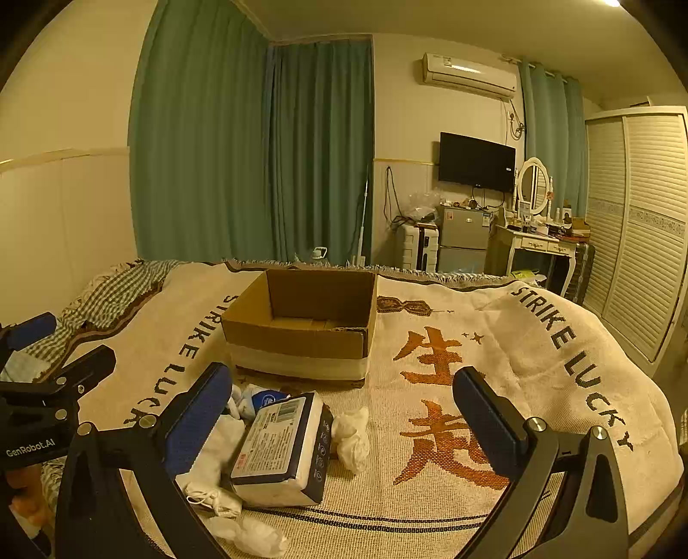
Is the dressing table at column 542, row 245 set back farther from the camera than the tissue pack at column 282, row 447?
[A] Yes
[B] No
A

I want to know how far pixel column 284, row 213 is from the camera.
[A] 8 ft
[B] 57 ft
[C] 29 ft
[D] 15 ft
A

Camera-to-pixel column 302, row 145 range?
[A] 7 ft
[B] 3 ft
A

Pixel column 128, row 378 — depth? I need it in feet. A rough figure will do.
1 ft

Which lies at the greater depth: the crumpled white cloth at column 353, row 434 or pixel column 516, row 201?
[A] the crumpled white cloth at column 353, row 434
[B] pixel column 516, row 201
B

